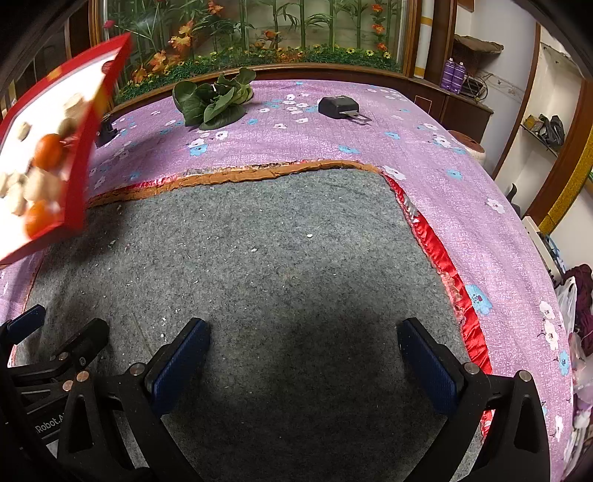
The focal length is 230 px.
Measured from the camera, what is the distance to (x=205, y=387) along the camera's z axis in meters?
0.092

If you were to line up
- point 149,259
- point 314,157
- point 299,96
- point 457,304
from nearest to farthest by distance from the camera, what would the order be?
1. point 457,304
2. point 149,259
3. point 314,157
4. point 299,96

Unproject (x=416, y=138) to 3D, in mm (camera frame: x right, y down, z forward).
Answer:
(154, -157, 251)

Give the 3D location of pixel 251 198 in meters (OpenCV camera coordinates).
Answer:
(-0.039, -0.043, 0.168)

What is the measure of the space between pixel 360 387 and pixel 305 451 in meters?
0.041

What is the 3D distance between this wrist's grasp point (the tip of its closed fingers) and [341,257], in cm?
4.2

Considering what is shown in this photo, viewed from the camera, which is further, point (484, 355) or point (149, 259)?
point (149, 259)

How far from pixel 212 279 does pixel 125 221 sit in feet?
0.391

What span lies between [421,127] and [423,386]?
350mm

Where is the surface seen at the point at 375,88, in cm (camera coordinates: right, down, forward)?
(17.5, -39.8, 41.9)

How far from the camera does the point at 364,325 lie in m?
0.112

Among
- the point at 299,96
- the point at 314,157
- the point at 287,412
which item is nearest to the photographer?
the point at 287,412

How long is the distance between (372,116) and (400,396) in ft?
1.164

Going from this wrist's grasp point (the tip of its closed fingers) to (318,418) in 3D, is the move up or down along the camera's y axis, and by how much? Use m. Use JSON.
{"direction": "down", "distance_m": 0.038}

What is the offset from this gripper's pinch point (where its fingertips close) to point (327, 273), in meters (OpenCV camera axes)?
(0.013, -0.026, 0.001)

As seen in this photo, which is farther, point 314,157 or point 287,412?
point 314,157

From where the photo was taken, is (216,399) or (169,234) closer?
(216,399)

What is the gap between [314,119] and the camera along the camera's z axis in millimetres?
285

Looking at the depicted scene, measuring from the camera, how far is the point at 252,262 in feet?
0.445

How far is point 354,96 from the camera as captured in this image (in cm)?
35.5

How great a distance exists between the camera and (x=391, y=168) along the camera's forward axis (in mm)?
202

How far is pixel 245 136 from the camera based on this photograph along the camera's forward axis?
9.73 inches

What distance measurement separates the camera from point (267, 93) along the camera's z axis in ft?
1.251

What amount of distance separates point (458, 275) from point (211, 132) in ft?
1.072

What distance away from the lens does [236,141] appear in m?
0.242

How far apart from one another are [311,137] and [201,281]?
0.652 feet

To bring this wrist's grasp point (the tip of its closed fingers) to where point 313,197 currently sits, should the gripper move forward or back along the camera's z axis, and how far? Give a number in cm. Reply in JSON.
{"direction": "forward", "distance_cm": 3.4}
